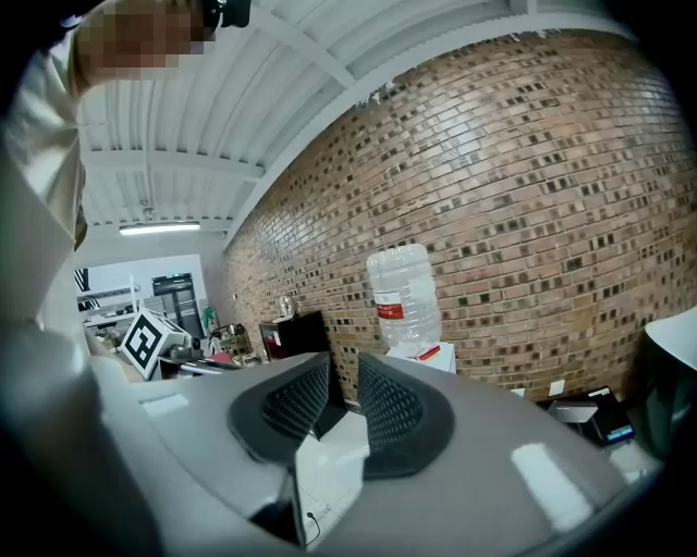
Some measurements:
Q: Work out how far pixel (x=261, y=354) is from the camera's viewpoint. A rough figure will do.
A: 97 inches.
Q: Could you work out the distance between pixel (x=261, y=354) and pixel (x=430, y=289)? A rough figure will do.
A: 113 inches.
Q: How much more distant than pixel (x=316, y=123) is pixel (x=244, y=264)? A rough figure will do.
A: 50 inches.
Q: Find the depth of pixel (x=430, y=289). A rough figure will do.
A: 22 inches.
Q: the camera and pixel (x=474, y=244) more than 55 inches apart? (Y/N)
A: N.
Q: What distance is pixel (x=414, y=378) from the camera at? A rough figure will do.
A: 3 inches.
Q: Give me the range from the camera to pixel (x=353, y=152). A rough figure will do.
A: 38 inches.
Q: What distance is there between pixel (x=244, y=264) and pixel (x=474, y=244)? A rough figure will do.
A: 109 inches.
